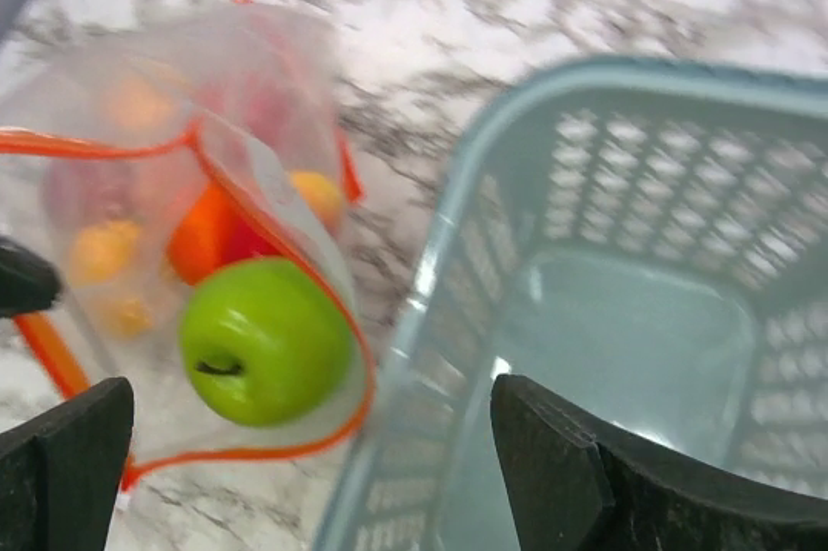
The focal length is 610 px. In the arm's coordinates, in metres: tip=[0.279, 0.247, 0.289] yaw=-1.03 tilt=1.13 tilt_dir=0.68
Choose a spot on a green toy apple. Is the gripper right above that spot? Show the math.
Green toy apple: at (264, 339)
Going straight down, the gripper lands at: (402, 417)
Offset right in the picture ≈ -0.051 m
Offset up in the picture ≈ 0.032 m
Picture right, in the arm's axes = (cos(yaw), sin(yaw)) = (cos(-1.03), sin(-1.03)) = (0.515, -0.857)
Picture up, in the arm's axes = (-sin(yaw), cos(yaw)) = (0.857, 0.515)
Move = offset right * picture right + offset up * picture up = -0.051 * (0.515, -0.857) + 0.032 * (0.857, 0.515) = (0.001, 0.060) m
New position = tip + move = (0.279, 0.247) + (0.001, 0.060) = (0.280, 0.307) m
Distance to move = sqrt(0.001^2 + 0.060^2) = 0.060 m
Lined up (within 0.02 m)? 0.060 >= 0.02, so no
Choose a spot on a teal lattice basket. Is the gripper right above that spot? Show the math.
Teal lattice basket: at (707, 203)
Going straight down, the gripper lands at: (402, 417)
Offset right in the picture ≈ 0.153 m
Offset up in the picture ≈ 0.107 m
Picture right, in the arm's axes = (cos(yaw), sin(yaw)) = (cos(-1.03), sin(-1.03)) = (0.515, -0.857)
Picture up, in the arm's axes = (-sin(yaw), cos(yaw)) = (0.857, 0.515)
Move = offset right * picture right + offset up * picture up = 0.153 * (0.515, -0.857) + 0.107 * (0.857, 0.515) = (0.170, -0.076) m
New position = tip + move = (0.279, 0.247) + (0.170, -0.076) = (0.449, 0.171) m
Distance to move = sqrt(0.170^2 + (-0.076)^2) = 0.186 m
Lined up (within 0.02 m)? 0.186 >= 0.02, so no
